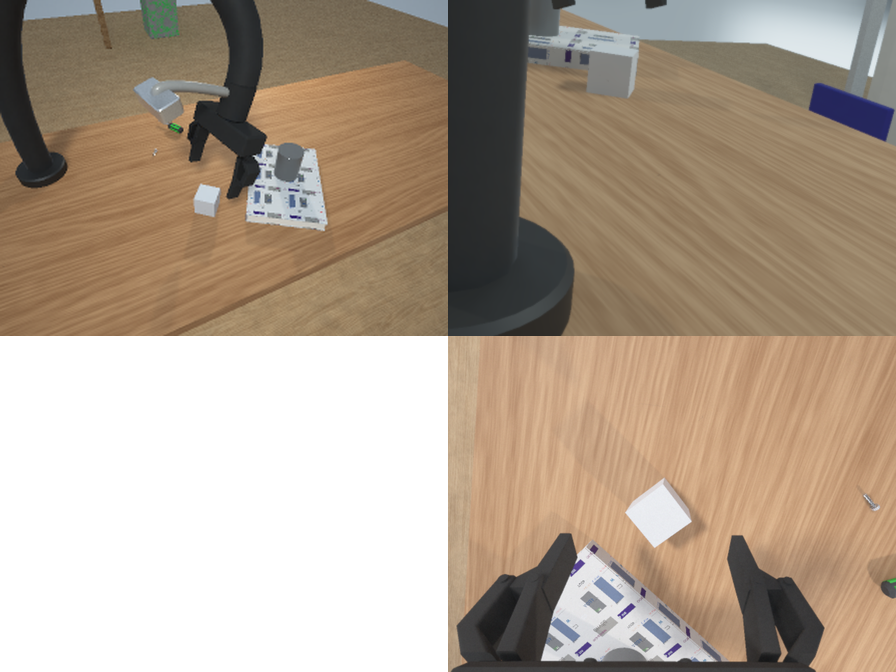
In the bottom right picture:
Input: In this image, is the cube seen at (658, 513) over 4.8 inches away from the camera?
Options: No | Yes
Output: Yes
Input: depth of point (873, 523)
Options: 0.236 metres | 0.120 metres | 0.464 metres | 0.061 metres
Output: 0.236 metres
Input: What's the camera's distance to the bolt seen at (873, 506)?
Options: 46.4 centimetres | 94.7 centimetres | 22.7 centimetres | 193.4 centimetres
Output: 22.7 centimetres
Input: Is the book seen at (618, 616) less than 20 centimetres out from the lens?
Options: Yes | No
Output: No
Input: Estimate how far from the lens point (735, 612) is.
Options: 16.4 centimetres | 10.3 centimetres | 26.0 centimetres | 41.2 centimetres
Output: 26.0 centimetres
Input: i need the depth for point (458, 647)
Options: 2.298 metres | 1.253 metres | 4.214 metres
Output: 1.253 metres
